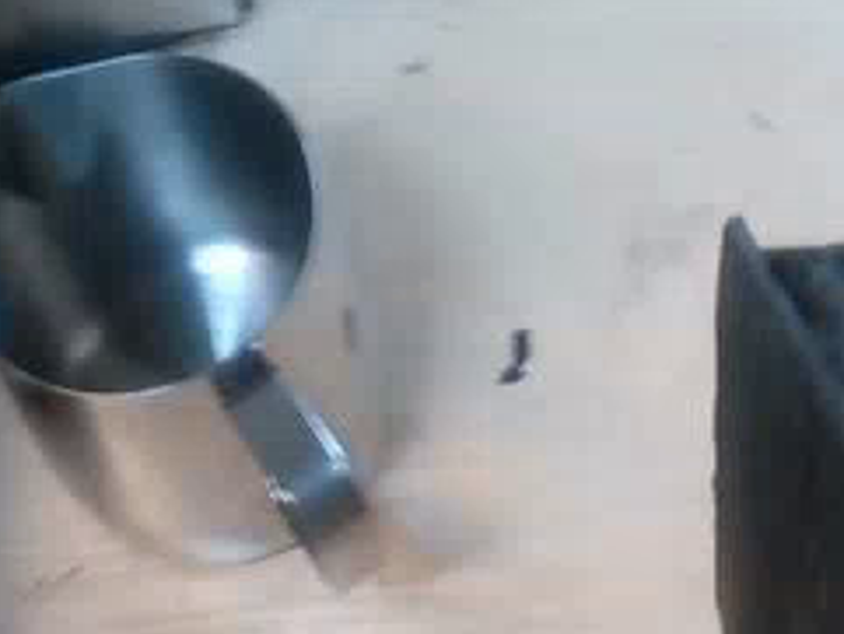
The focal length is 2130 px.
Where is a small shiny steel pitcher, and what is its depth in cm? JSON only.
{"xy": [152, 271], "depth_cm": 44.3}
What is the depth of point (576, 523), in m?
0.445
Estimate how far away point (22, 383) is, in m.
0.389
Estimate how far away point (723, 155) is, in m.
0.485
